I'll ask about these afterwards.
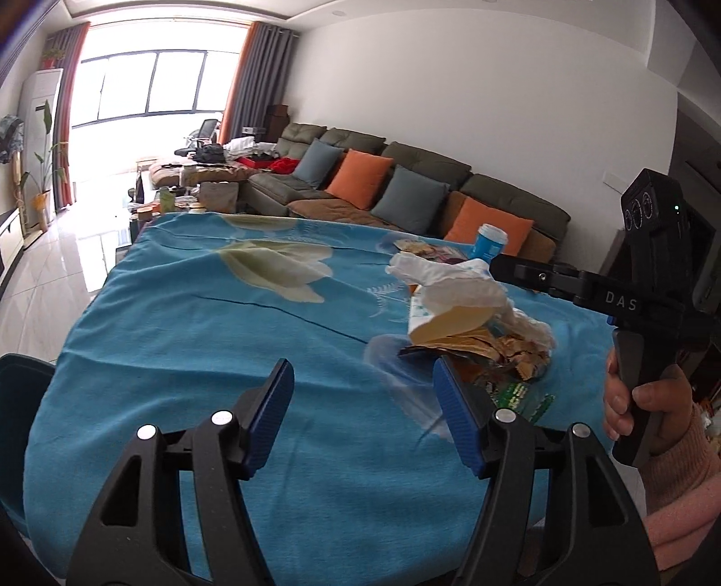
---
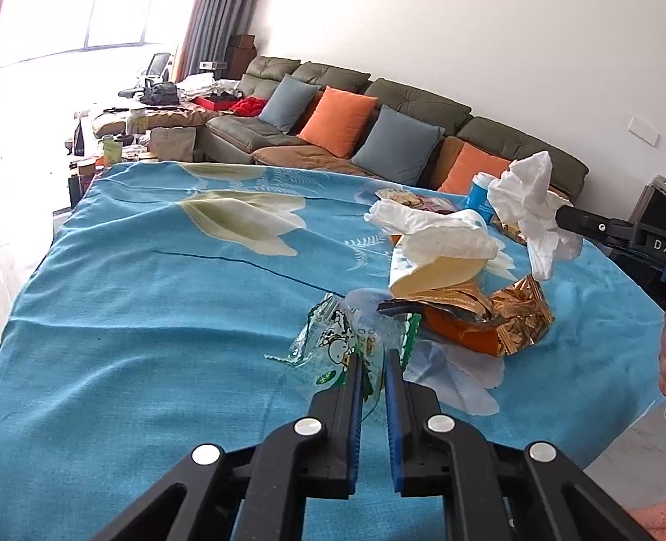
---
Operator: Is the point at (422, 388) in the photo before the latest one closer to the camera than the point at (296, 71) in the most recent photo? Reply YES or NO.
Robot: YES
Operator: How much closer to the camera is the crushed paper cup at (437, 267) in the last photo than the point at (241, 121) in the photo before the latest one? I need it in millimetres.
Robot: 2661
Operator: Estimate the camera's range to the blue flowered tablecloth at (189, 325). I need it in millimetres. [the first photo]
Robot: 202
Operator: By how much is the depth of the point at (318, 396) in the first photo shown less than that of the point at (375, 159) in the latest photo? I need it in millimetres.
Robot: 1544
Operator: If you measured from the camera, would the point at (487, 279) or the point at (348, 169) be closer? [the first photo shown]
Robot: point at (487, 279)
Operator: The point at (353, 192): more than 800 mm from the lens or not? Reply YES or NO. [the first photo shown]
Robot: YES
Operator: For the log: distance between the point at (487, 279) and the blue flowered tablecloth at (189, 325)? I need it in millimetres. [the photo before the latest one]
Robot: 266
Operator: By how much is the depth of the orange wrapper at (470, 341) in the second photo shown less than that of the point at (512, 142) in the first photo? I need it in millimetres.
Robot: 1248
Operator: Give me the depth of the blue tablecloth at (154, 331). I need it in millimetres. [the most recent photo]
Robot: 190
